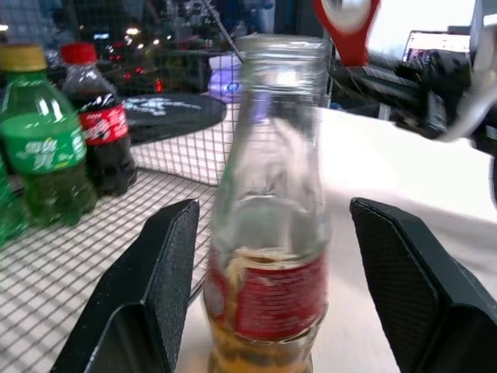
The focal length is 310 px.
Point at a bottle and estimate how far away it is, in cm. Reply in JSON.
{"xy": [111, 165], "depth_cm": 32.6}
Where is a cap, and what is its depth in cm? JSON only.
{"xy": [18, 57], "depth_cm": 22.5}
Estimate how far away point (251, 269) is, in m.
0.103
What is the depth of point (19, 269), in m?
0.244
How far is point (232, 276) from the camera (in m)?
0.107
